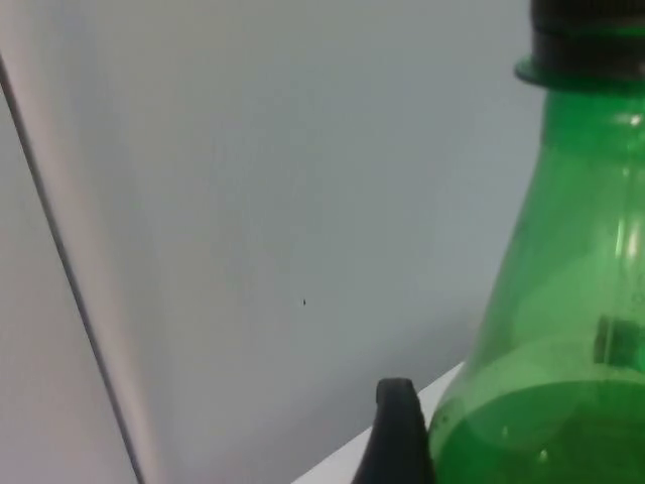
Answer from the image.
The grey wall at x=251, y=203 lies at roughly 29.7 centimetres from the camera.
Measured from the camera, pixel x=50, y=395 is 25.6 centimetres away.
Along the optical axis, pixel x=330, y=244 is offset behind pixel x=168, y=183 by 7.3 centimetres.
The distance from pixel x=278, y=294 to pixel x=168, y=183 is 8.9 centimetres.
